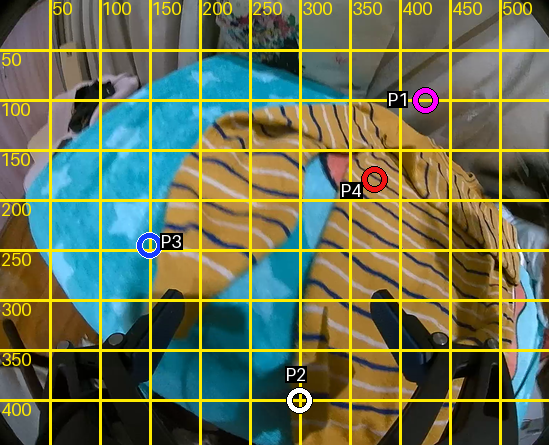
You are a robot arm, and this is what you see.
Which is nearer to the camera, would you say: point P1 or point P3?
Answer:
Pretty sure it's point P3.
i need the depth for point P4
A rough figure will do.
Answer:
It's roughly 25 cm from the lens.
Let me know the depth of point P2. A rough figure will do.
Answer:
It's roughly 11 cm from the lens.
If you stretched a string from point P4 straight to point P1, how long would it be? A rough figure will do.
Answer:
About 28 cm apart.
